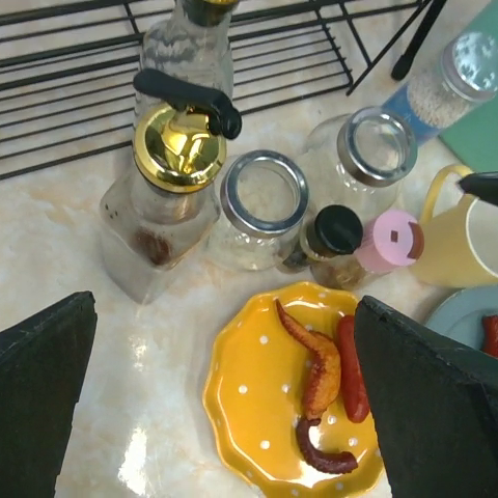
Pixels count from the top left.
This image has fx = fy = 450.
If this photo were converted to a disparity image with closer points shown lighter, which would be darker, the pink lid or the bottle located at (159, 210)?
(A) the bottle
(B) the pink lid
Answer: B
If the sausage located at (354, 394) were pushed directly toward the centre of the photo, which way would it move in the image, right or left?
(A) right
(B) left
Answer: B
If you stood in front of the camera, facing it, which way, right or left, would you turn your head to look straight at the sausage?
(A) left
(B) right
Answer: A
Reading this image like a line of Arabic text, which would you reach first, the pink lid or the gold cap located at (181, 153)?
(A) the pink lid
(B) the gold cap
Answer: A
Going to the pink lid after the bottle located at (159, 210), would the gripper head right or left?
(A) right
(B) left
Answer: A
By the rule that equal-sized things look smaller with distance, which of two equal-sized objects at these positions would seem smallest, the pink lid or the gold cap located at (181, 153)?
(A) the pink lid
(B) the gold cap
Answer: A
